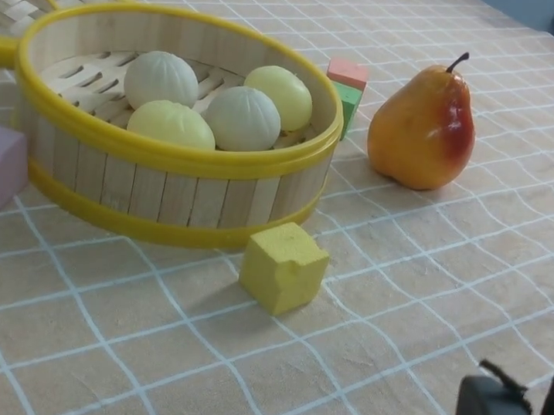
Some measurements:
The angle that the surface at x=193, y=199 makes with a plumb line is 1 degree.
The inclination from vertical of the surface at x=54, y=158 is 1 degree.
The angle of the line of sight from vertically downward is 59 degrees.
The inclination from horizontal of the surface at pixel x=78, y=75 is 3 degrees.
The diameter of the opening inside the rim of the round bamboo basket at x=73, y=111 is 21.8 centimetres.
